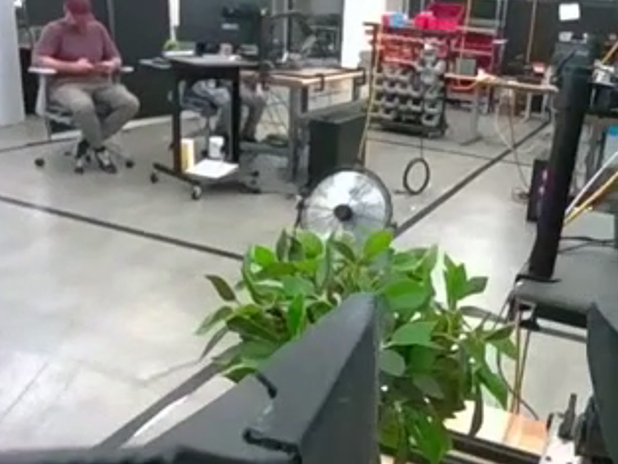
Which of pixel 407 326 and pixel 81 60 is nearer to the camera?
pixel 407 326

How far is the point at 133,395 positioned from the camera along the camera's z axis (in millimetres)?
2532

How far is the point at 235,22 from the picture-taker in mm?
4339

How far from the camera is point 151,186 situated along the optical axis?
4.925m

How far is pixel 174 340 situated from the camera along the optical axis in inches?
113.95

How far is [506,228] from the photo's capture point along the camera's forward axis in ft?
13.537

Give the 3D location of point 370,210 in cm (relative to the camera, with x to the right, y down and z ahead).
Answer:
(34.2, -11.9, 350.4)

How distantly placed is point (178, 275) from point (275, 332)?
309.5 cm

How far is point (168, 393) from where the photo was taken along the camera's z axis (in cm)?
253.4

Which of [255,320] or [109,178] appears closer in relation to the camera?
[255,320]

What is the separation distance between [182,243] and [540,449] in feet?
10.541

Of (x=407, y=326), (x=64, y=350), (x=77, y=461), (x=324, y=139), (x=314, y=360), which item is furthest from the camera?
(x=324, y=139)

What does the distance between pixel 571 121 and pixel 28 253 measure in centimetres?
338.0

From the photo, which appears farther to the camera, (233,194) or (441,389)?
(233,194)

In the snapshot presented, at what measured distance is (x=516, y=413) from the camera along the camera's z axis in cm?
97.9

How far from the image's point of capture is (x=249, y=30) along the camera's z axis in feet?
14.252

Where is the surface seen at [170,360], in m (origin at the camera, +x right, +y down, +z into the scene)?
(-0.538, 0.515, 2.741)

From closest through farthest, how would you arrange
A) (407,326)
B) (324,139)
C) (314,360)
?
1. (314,360)
2. (407,326)
3. (324,139)

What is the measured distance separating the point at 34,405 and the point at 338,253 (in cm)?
227.2

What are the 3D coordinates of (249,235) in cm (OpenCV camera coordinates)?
(-34.0, 2.2, 404.6)

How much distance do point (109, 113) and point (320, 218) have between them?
7.162 feet

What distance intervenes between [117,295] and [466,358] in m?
3.014

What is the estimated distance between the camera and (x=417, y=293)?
475 mm
